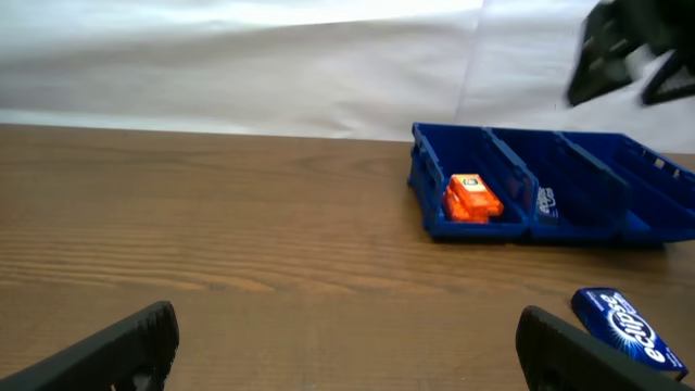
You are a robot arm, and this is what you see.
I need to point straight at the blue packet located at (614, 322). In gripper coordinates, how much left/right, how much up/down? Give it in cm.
Right 21 cm, then down 14 cm
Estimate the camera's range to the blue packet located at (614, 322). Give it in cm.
28 cm
